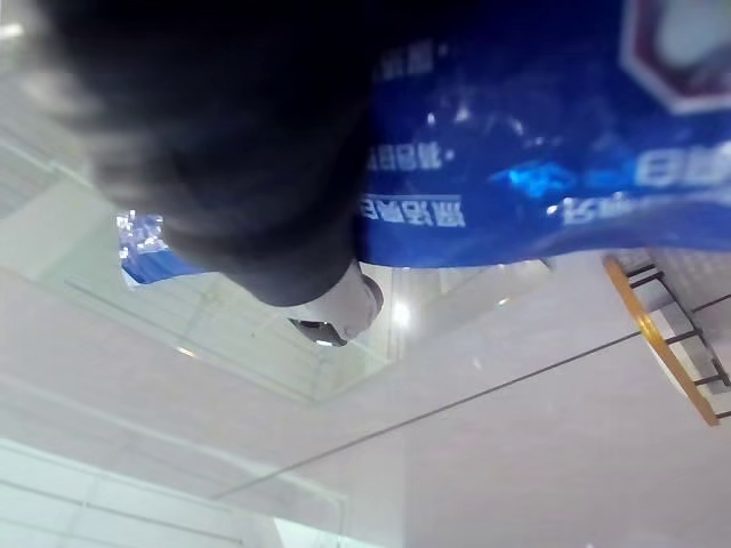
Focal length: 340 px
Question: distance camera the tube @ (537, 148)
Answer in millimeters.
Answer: 54 millimeters

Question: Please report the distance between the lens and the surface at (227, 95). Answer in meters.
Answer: 0.044 meters

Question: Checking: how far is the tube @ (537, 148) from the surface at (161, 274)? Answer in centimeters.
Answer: 11.0 centimeters

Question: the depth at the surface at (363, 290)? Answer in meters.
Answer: 0.093 meters

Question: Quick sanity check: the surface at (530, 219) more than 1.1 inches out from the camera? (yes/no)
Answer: yes

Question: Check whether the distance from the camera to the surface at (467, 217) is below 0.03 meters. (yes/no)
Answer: no

